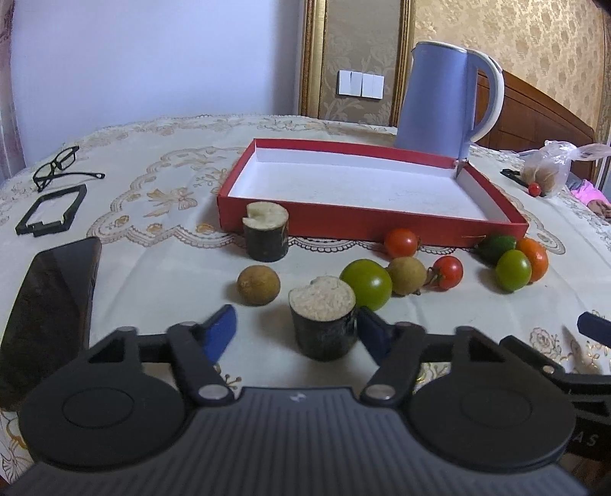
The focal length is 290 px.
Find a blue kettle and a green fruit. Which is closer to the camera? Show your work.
Blue kettle: pixel (438, 112), depth ≈ 41.0 cm
Green fruit: pixel (370, 281), depth ≈ 15.9 cm
Depths: 15.9 < 41.0
Closer to the camera: green fruit
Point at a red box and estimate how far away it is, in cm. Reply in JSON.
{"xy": [336, 190], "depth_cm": 32.0}
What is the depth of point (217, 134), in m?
0.511
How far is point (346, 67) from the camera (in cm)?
82.8
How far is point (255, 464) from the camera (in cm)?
3.9
